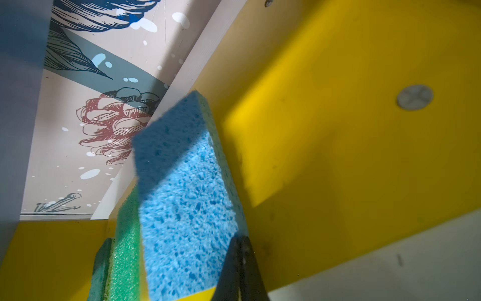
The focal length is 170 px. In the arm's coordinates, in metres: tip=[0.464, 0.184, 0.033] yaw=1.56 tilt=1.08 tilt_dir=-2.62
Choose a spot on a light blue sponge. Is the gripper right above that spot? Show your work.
Light blue sponge: at (182, 198)
Where the gripper would land: (249, 244)
Error right in the picture ≈ -0.033 m
Error up in the picture ≈ 0.025 m
Picture right, in the arm's axes = (cos(yaw), sin(yaw)) = (cos(1.56), sin(1.56)) = (0.011, 1.000)
Picture up, in the arm's axes = (-sin(yaw), cos(yaw)) = (-1.000, 0.011)
Move = error right · picture right + error up · picture up = -0.033 · (0.011, 1.000) + 0.025 · (-1.000, 0.011) = (-0.025, -0.033) m
Goal = tip + move = (0.464, 0.184) + (-0.025, -0.033) = (0.439, 0.151) m
Distance to move = √((-0.025)² + (-0.033)²) = 0.041 m
Lined up (within 0.02 m)? 0.041 ≥ 0.02, so no
